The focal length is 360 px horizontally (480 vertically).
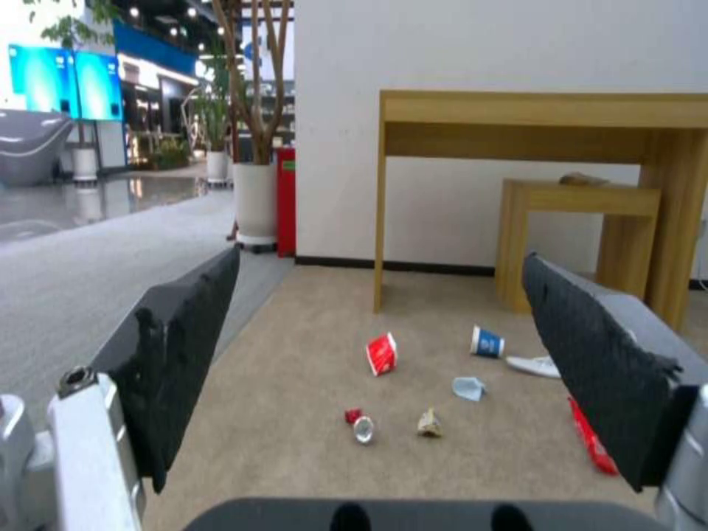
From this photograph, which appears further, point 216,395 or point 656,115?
point 656,115

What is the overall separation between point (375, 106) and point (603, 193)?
1217mm

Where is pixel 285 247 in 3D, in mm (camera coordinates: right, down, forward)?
(-471, -113, 2487)

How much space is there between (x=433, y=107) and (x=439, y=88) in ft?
2.090

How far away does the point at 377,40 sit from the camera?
206.0cm

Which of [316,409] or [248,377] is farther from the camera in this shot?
[248,377]

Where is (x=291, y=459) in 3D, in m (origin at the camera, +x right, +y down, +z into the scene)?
(-0.156, 0.358, 0.898)

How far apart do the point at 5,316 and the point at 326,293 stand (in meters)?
1.460

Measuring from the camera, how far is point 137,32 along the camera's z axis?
6.283 meters

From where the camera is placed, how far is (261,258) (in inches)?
97.24

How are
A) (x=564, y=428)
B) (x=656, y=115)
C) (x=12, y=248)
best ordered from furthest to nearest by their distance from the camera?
(x=12, y=248) → (x=656, y=115) → (x=564, y=428)

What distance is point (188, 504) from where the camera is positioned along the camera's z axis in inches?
30.57

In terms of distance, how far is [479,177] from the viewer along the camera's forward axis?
7.001 feet

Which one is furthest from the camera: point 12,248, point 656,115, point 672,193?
point 12,248

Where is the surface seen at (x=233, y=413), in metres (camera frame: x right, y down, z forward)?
(-0.353, 0.316, 1.048)

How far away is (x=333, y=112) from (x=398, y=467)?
168.6cm

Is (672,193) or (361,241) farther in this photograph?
(361,241)

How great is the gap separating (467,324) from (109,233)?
3007 mm

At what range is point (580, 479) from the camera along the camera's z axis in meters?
0.855

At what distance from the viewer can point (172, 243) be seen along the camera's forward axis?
9.174 ft

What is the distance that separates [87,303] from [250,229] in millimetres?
1034

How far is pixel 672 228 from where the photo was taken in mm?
1595

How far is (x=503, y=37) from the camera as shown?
1.976 m
